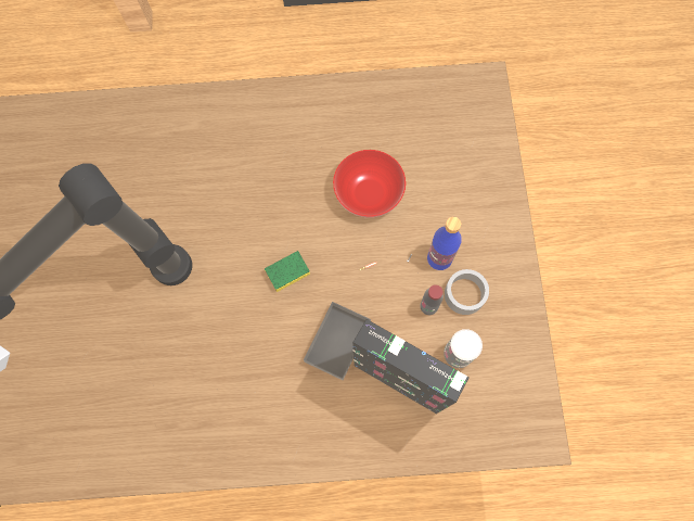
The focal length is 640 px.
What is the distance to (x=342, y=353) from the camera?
4.727 feet

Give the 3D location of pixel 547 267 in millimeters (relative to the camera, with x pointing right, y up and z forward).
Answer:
(737, -26, 2347)

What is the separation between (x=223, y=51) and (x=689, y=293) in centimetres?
203.9

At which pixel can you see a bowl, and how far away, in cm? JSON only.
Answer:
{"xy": [369, 183], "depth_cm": 156.2}

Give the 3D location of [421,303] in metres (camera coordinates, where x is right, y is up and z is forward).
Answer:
(0.168, -0.097, 1.444)

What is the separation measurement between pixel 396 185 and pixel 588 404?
46.64 inches

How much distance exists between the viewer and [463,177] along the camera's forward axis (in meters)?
1.57

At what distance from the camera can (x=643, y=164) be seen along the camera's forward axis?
2462 mm

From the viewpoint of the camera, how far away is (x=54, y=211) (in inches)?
42.11

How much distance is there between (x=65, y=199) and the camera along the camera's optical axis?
106.3 centimetres

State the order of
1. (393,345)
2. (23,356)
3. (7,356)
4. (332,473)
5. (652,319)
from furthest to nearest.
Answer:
(652,319)
(23,356)
(332,473)
(7,356)
(393,345)

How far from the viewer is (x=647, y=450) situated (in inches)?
84.62

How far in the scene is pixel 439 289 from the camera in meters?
1.34

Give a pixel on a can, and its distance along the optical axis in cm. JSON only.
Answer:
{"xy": [463, 348], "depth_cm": 131.9}

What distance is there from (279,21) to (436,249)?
5.596 ft

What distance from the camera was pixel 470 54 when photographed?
2.62 m

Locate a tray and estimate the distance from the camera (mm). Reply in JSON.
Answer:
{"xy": [335, 341], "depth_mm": 1449}

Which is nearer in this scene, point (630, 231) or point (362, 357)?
point (362, 357)

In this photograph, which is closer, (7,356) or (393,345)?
(393,345)

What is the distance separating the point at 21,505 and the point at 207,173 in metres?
1.39

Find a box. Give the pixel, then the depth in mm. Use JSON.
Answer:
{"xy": [407, 368], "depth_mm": 1130}
